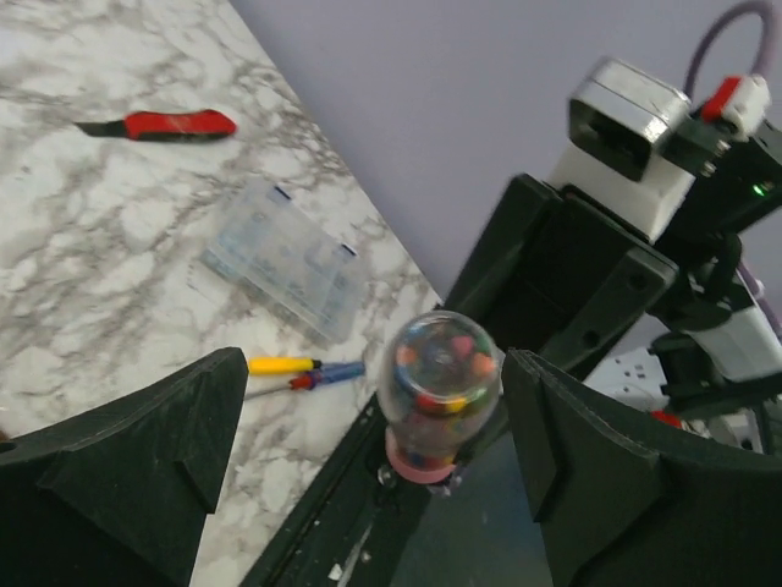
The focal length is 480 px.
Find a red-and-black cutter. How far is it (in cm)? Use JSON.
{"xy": [208, 125], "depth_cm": 59.6}
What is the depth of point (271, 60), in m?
0.809
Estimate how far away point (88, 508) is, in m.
0.073
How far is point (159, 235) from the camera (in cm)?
51.2
